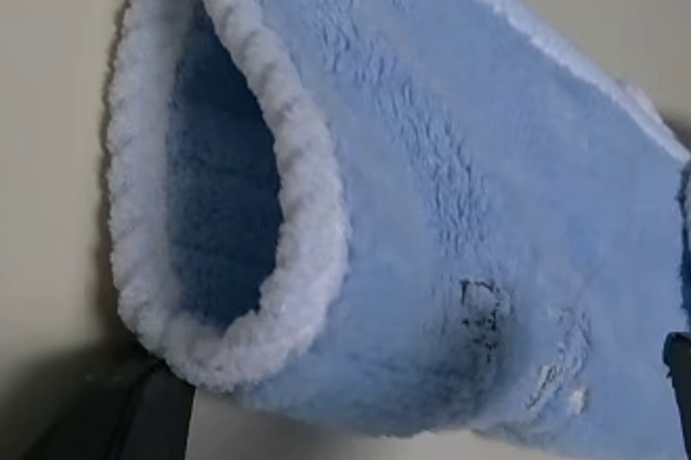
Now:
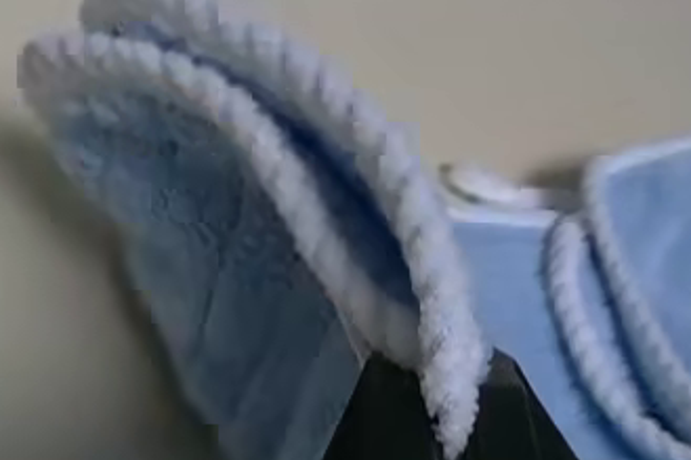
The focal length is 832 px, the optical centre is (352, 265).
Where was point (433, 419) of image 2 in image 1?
on the gripper
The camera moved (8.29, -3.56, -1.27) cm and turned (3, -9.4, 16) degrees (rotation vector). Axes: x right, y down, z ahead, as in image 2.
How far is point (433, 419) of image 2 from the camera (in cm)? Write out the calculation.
Match in image 1: it moves with the camera, so can't triangulate
Depth ≈ 9.6 cm
